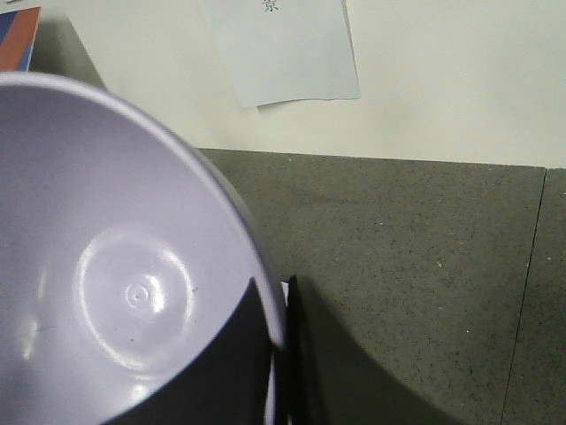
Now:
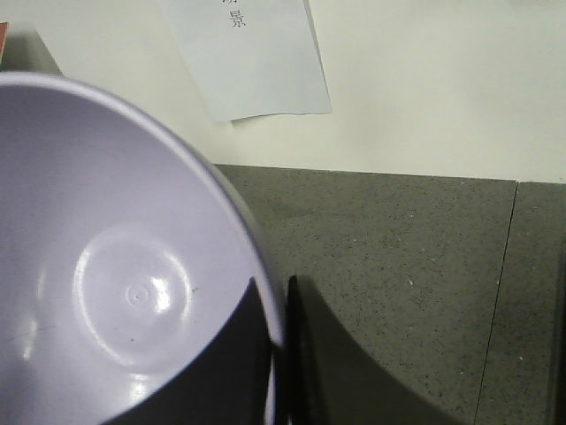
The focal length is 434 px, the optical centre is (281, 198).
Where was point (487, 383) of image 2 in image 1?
[518, 361]
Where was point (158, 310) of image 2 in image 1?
moved
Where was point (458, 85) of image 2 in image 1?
[490, 70]
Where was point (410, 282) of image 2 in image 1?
[439, 264]
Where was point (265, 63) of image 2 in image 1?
[296, 48]
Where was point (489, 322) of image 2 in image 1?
[519, 303]
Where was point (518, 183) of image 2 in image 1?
[547, 170]
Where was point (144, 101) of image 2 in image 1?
[171, 87]
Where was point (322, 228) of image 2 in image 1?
[348, 212]
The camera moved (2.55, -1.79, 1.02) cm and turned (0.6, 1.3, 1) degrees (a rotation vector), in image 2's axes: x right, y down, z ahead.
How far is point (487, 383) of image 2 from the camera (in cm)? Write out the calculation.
In image 1: (518, 361)
Lens distortion: small
Without the rotation = (518, 361) rotated by (-0.6, -1.3, -1) degrees = (509, 360)
Parallax in y = 360 - 383 = -23 px
Pixels from centre = 360 - 198 = 162 px
Depth = (focal length * move down - pixels from centre * move ahead) / parallax = (434 * (-1.79) - 162 * 1.02) / (-23) = (-776.86 - 165.24) / (-23) = -942.1 / (-23) = 41.0 cm
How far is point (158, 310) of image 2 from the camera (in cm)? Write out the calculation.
In image 1: it moved, so can't triangulate
Depth ≈ 15.5 cm
